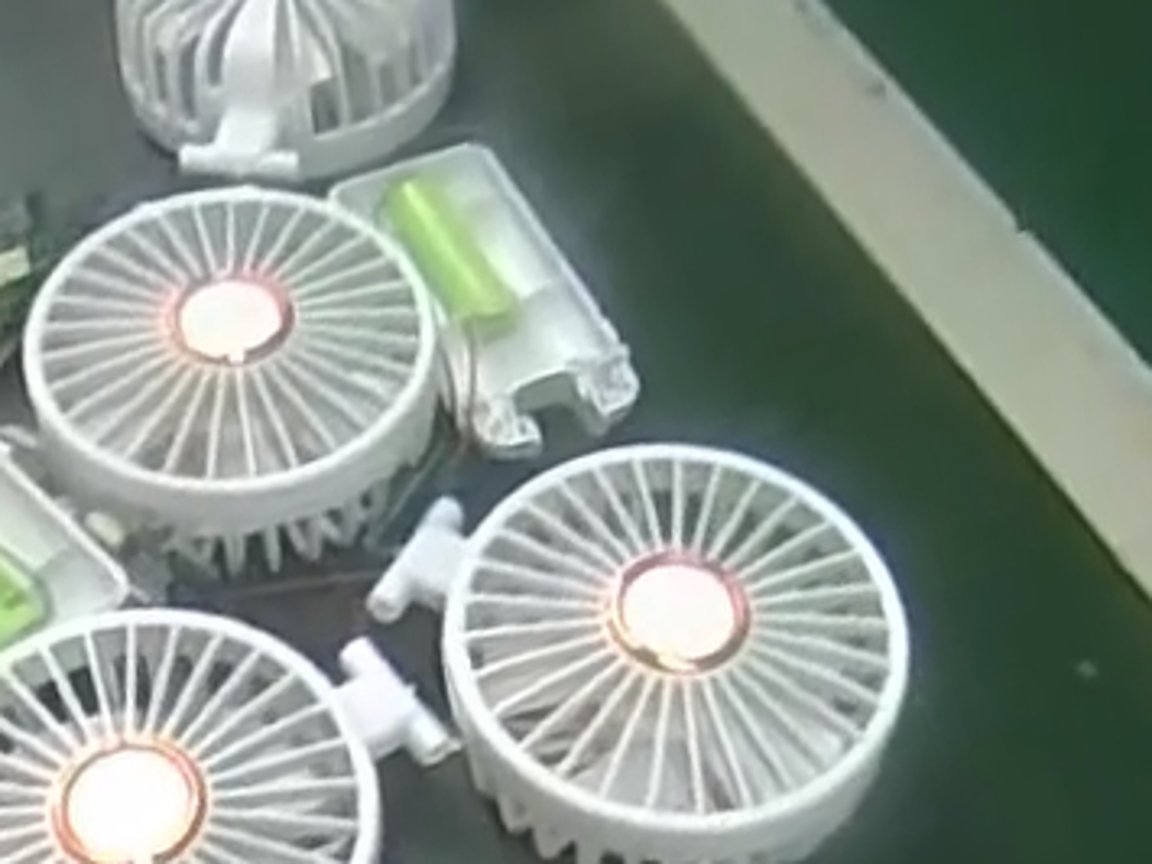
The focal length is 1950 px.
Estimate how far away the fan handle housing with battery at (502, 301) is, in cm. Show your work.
Edges: (433, 151), (594, 436)
Physical size ≈ 7.9 cm
Size in the image = √((594 - 433)² + (436 - 151)²) = 327 px
Distance = focal length × physical size / size in the image = 1950 × 7.9 / 327 = 47.1 cm
